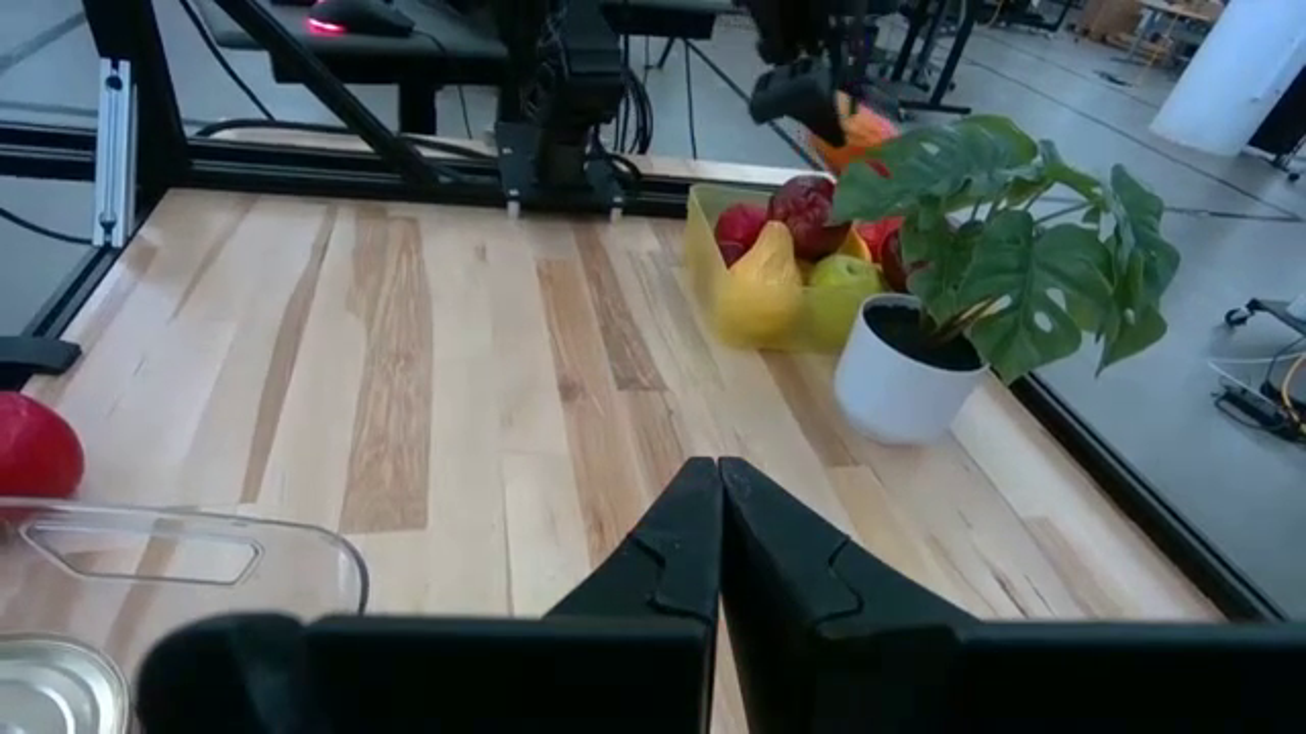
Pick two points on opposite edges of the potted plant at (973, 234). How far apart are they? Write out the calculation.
True span ≈ 15.8 cm
Edges: (929, 127), (1028, 369)
Apparent span = √((1028 - 929)² + (369 - 127)²) = 261 px
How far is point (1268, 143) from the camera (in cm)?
489.5
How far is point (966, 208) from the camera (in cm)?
37.7
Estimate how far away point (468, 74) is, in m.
0.896
